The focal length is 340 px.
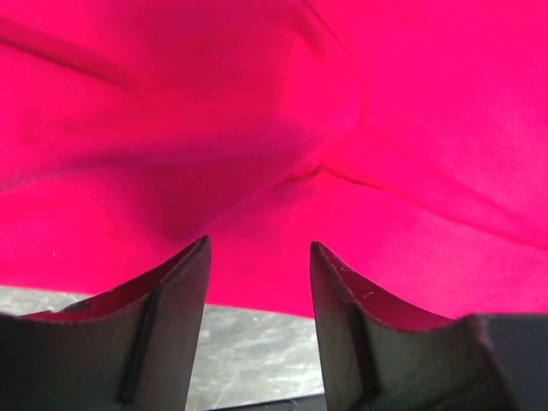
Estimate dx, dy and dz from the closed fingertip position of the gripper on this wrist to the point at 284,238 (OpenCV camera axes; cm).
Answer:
(1.3, 0.0, 4.6)

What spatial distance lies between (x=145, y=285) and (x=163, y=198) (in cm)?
6.8

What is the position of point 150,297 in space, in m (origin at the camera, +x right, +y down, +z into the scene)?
(-0.031, 0.023, 0.084)

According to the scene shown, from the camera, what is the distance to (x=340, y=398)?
0.275 ft

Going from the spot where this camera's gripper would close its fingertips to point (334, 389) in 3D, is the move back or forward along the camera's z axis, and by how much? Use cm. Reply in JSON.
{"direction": "back", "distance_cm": 5.8}

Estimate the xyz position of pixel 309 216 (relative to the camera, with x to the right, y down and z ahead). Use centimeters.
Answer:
(2.1, 0.5, 19.2)

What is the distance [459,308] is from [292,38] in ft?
0.988

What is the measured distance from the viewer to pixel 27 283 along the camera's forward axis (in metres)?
0.156

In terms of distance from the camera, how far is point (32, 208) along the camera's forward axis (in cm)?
13.6

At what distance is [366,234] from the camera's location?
21.7 cm

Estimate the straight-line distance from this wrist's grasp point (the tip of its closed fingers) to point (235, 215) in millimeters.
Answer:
32

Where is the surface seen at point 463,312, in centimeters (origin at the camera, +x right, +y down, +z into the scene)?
(18.7, 10.3, 32.6)

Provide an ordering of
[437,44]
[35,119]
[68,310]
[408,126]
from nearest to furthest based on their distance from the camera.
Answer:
1. [68,310]
2. [35,119]
3. [437,44]
4. [408,126]

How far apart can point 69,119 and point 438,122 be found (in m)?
0.175

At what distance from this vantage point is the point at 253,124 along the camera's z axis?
14.5 cm

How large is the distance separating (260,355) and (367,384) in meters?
0.219

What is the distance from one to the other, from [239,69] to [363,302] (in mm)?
99

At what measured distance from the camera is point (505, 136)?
8.06 inches

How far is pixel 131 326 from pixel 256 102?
0.333 feet

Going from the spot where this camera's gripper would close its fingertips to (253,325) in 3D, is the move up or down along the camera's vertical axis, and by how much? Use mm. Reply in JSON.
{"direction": "down", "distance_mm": 66}

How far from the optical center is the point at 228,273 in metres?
0.198

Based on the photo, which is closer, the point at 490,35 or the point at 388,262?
the point at 490,35

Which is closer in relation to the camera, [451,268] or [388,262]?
[388,262]

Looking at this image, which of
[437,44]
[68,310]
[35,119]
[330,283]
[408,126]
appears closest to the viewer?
[68,310]

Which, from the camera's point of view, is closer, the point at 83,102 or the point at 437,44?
the point at 83,102

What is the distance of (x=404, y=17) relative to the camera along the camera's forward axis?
140 millimetres

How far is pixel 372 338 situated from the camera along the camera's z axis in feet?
0.184
